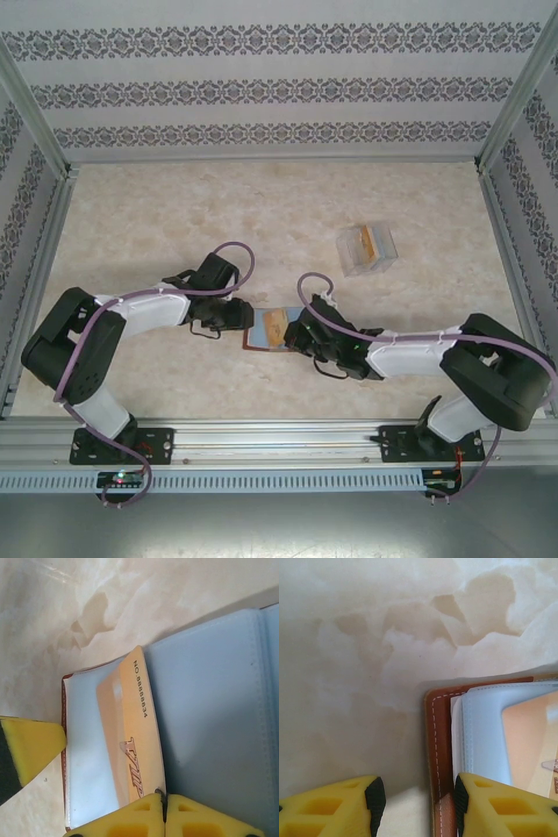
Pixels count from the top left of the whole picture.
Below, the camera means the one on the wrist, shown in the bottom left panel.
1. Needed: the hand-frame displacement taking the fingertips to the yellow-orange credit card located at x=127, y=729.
You'd move 0.018 metres left, 0.014 metres up and 0.035 metres forward.
